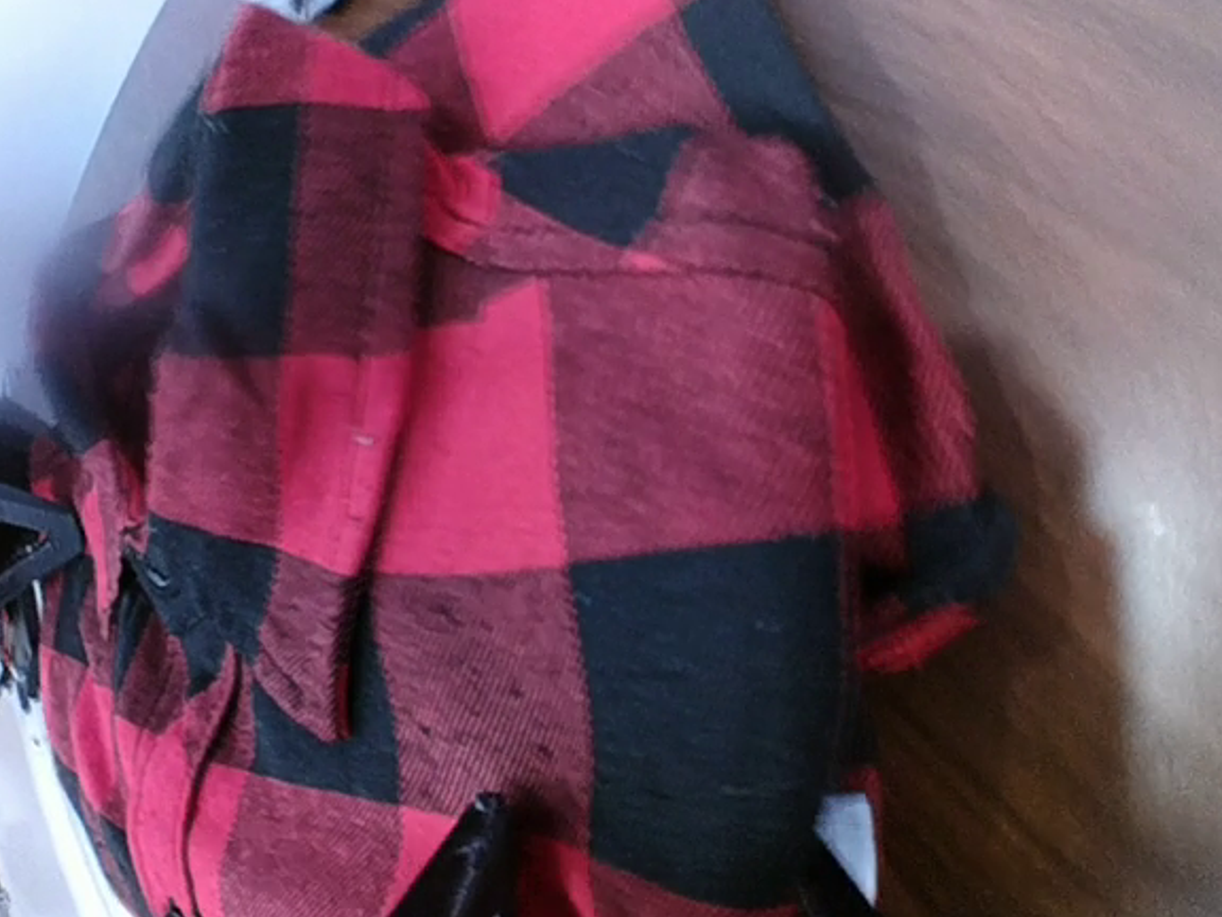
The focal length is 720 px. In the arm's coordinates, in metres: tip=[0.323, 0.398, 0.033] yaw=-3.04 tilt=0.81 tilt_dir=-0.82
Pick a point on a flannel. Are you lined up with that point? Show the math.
Flannel: pixel (514, 448)
Spot straight below the gripper: (633, 831)
Error right in the picture ≈ -0.010 m
Error up in the picture ≈ 0.054 m
Picture right, in the arm's axes = (cos(yaw), sin(yaw)) = (cos(-3.04), sin(-3.04)) = (-0.995, -0.101)
Picture up, in the arm's axes = (-sin(yaw), cos(yaw)) = (0.101, -0.995)
Move = error right × picture right + error up × picture up = -0.010 × (-0.995, -0.101) + 0.054 × (0.101, -0.995) = (0.015, -0.053) m
New position = tip + move = (0.323, 0.398) + (0.015, -0.053) = (0.338, 0.345) m
Distance to move = √(0.015² + (-0.053)²) = 0.055 m
Lined up (within 0.02 m)? 0.055 ≥ 0.02, so no
